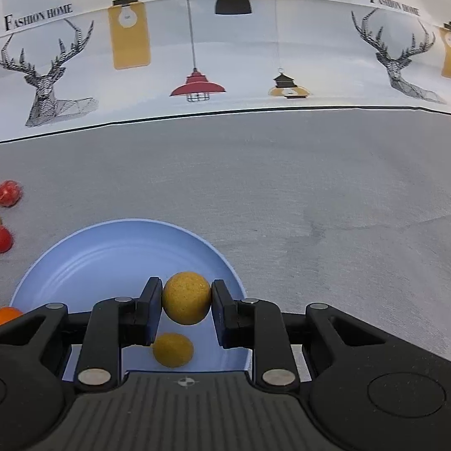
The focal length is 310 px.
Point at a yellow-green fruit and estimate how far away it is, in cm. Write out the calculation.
Position in the image: (186, 293)
Opposite edges: (186, 271), (186, 324)
Span in pixels = 324 - 271 = 53 px
Physical span: about 2.4 cm
Depth = focal length * physical span / span in pixels = 310 * 2.4 / 53 = 14.0 cm
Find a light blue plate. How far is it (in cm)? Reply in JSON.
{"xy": [110, 260], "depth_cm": 27.5}
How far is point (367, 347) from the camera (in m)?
0.062
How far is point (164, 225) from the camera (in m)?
0.271
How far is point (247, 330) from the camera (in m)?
0.094
